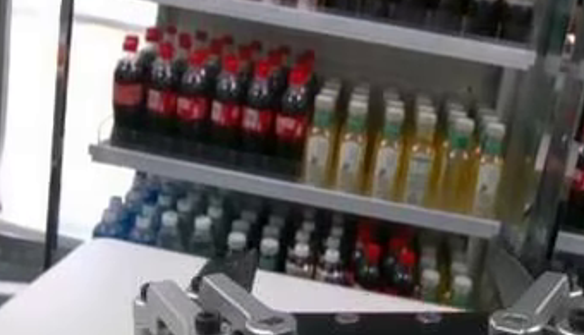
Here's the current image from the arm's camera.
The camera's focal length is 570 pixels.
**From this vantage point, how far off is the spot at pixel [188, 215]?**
About 131.4 cm from the camera.

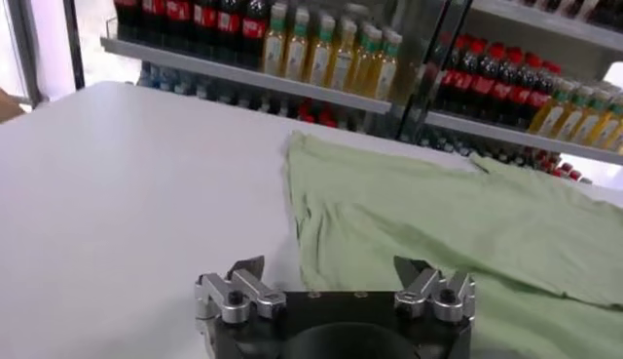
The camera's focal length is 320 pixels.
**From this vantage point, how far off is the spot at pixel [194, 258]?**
About 23.8 cm from the camera.

